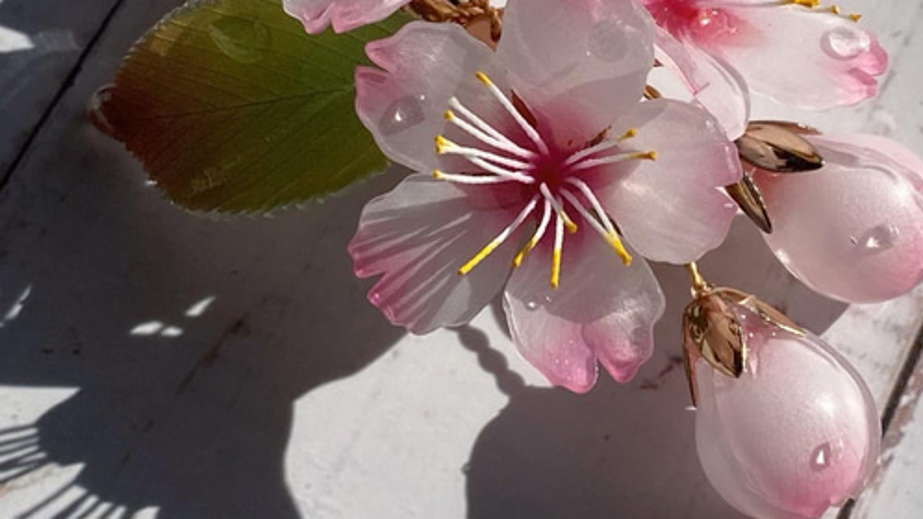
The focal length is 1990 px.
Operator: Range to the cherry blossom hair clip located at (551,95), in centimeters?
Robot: 15.6 centimeters or so.
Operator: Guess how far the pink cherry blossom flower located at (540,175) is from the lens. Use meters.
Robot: Roughly 0.158 meters from the viewpoint.
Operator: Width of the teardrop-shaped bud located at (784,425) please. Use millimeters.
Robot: It's about 15 millimeters across.
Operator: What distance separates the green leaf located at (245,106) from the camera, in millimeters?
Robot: The camera is 172 millimeters from the green leaf located at (245,106).
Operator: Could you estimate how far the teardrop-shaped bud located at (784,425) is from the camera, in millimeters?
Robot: Roughly 169 millimeters from the viewpoint.
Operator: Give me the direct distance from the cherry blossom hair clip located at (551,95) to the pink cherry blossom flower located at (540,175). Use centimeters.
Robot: My estimate is 0.7 centimeters.
